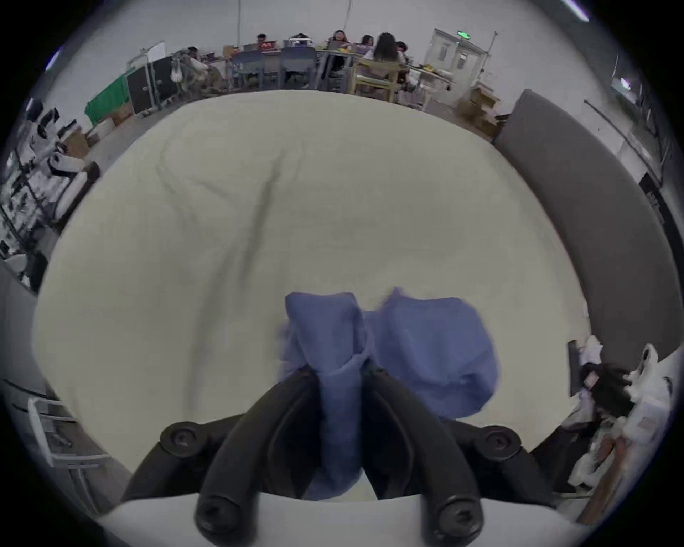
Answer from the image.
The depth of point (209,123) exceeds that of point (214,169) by 13.5 cm.
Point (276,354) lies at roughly 22.0 cm from the camera.
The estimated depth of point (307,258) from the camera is 28.9 cm.
